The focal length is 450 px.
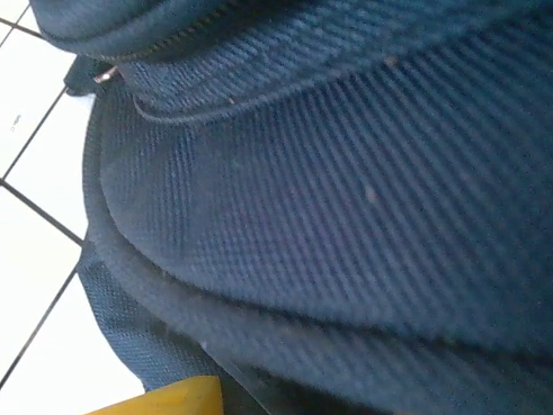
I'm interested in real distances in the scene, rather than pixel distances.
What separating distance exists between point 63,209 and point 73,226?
16 millimetres

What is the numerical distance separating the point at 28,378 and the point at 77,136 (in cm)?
14.1

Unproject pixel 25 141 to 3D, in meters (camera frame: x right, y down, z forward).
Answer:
(-0.164, -0.043, 0.300)

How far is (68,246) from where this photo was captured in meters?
0.248

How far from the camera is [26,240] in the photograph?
263mm

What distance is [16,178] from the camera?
28.9 centimetres

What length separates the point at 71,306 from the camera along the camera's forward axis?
0.760 ft

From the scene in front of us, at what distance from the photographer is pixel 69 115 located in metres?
0.292

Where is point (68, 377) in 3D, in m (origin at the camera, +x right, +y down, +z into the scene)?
(-0.101, 0.083, 0.216)

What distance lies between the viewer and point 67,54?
1.040ft

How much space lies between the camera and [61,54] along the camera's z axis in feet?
1.048

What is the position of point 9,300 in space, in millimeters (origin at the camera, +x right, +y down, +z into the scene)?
(-149, 52, 251)

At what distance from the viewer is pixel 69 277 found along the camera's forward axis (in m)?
0.239

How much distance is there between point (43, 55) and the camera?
0.328m
